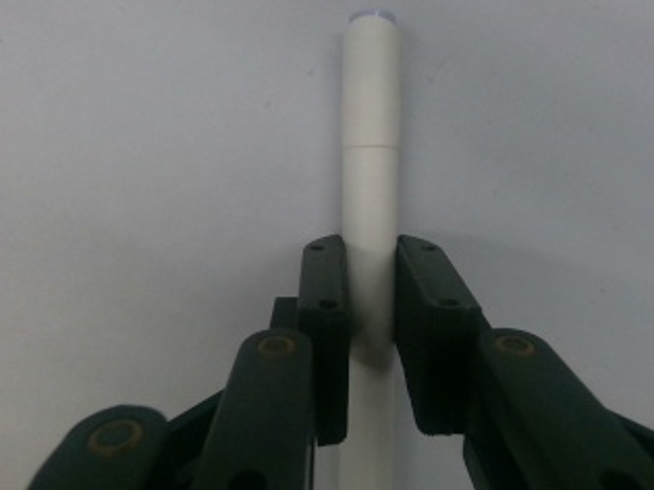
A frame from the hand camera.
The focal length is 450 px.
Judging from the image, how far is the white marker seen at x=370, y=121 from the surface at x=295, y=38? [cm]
3.6

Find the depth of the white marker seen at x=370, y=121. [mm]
81

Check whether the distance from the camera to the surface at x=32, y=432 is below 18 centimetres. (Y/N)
Y

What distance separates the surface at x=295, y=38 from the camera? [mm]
103

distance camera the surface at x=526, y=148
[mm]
107

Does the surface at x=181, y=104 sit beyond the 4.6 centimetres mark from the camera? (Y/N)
Y

